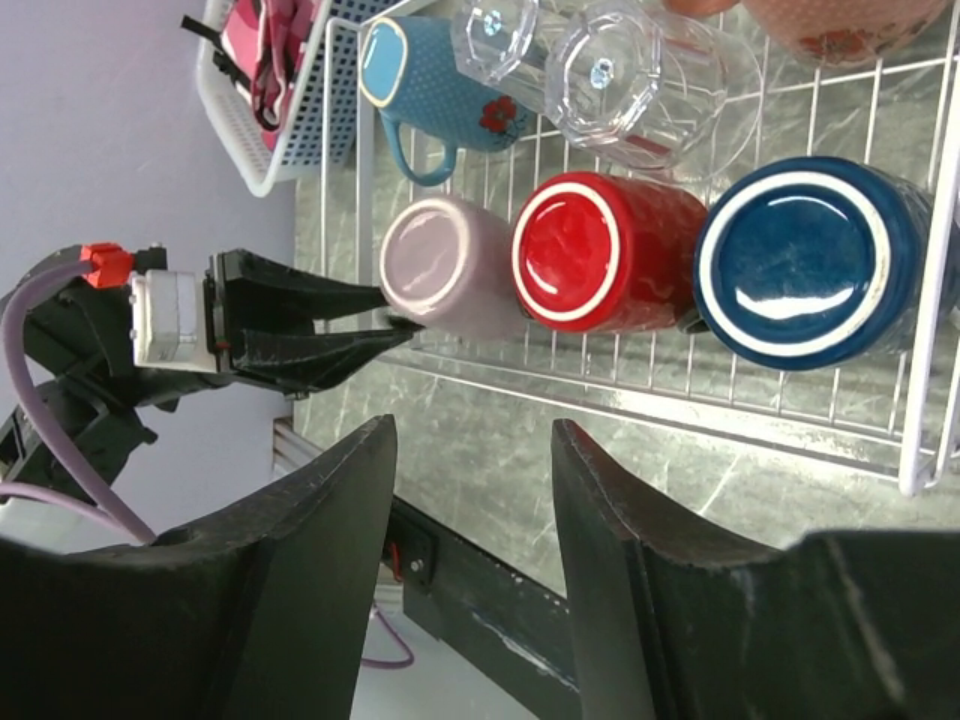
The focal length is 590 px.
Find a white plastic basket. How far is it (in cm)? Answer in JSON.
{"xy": [294, 158], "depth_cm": 60.5}
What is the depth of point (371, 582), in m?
0.12
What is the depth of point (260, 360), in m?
0.36
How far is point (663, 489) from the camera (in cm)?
42.0
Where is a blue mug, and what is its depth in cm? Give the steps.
Location: (812, 251)
Edges: (794, 370), (824, 158)
Span in pixels = sqrt((824 - 794)^2 + (370 - 158)^2) = 214 px
Actual span: about 8.0 cm
Depth = focal length * actual span / span in pixels = 590 * 8.0 / 214 = 22.1 cm
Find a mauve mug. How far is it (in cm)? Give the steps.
Location: (444, 254)
Edges: (435, 197), (459, 335)
Span in pixels = sqrt((459 - 435)^2 + (335 - 197)^2) = 140 px
Actual span: about 9.0 cm
Depth = focal length * actual span / span in pixels = 590 * 9.0 / 140 = 37.9 cm
